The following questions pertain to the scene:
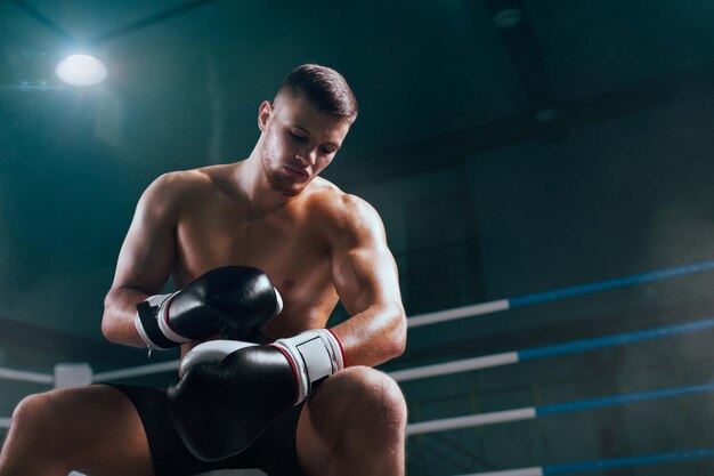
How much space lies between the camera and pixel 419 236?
7.92 metres

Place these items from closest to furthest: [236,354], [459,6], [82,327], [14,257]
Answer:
[236,354] < [459,6] < [14,257] < [82,327]

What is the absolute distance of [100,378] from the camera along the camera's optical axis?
3541 mm

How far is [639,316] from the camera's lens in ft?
18.2

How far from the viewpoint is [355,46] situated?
14.5 ft

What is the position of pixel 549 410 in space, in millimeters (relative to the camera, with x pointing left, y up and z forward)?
(-778, -697, 2613)

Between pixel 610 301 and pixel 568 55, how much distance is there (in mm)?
2459

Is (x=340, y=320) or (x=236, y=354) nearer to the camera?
(x=236, y=354)

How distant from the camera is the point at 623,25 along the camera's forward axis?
4.39 metres

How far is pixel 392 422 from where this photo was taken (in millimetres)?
1183

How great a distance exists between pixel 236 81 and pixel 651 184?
3.66 meters

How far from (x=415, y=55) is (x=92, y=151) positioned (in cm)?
258

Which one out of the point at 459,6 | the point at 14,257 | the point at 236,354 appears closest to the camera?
the point at 236,354

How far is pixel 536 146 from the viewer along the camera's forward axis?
622 cm

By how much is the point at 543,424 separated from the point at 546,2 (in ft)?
16.0

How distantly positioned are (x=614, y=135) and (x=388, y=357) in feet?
16.5

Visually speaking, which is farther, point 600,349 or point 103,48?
point 600,349

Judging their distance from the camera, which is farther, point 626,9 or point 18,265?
point 18,265

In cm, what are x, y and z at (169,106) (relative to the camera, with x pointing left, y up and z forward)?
(140, 98, 482)

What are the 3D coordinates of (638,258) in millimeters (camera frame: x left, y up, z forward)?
(-2488, -182, 5715)

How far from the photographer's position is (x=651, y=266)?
5.63 metres

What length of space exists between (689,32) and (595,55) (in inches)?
24.6

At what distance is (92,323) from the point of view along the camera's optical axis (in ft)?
21.1
